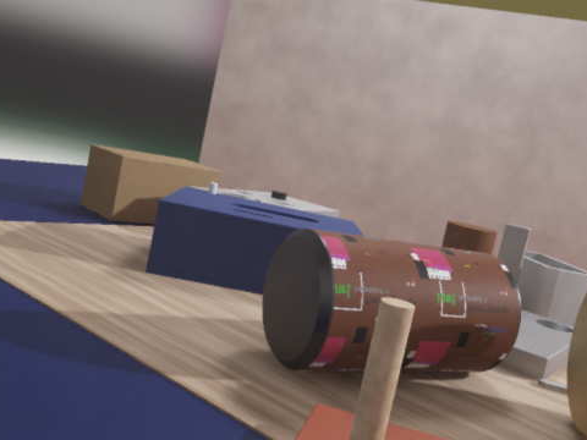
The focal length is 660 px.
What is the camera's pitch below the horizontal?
7 degrees
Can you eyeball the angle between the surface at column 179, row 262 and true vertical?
0 degrees
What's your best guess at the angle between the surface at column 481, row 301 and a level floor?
65 degrees
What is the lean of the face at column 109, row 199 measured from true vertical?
1 degree
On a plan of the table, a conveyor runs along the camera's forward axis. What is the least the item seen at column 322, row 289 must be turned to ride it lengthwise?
63 degrees
